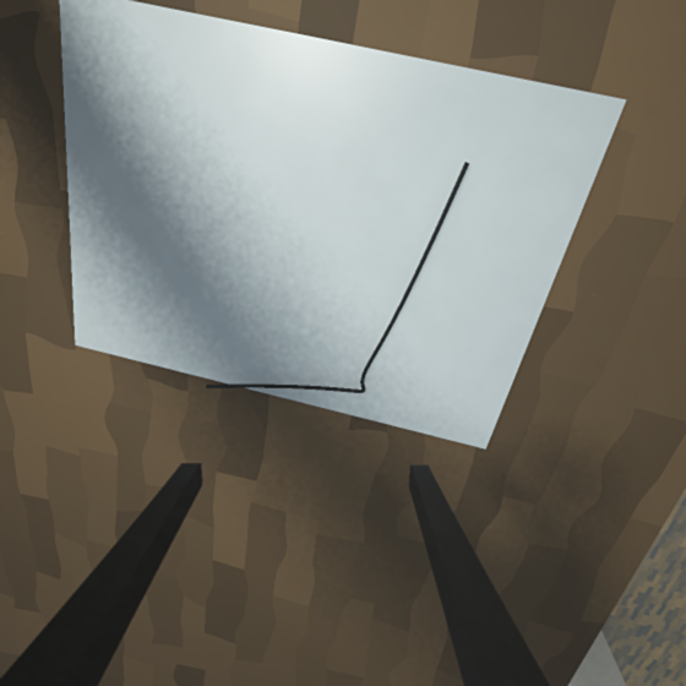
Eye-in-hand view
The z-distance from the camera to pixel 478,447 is 40.2 cm.
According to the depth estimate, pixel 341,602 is 50.3 cm from the camera.
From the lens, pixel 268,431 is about 43.0 cm away.
